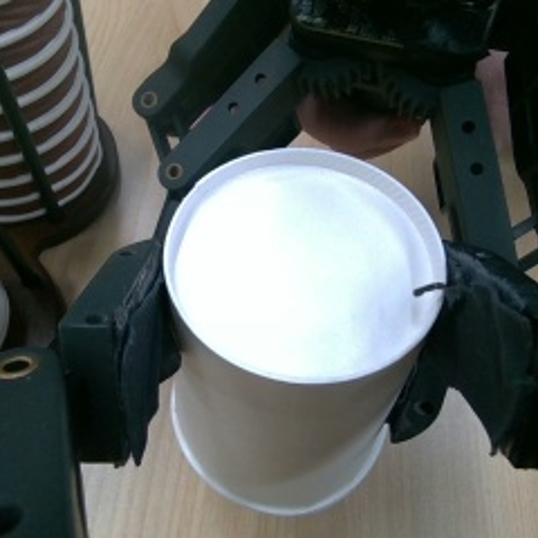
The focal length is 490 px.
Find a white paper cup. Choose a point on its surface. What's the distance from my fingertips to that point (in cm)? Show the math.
Where the fingertips would meet: at (294, 277), depth ~ 11.2 cm
White paper cup: at (305, 245), depth ~ 9.8 cm
Ahead = object depth - fingertip depth = 9.8 - 11.2 = -1.4 cm
Right of the fingertips ~ 0.1 cm
Down from the fingertips ~ -0.7 cm
Distance = sqrt(ahead**2 + right**2 + down**2) = sqrt((-1.4)**2 + 0.1**2 + (-0.7)**2) = 1.6 cm
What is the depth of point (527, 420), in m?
0.07
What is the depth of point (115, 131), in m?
0.30
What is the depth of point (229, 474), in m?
0.12
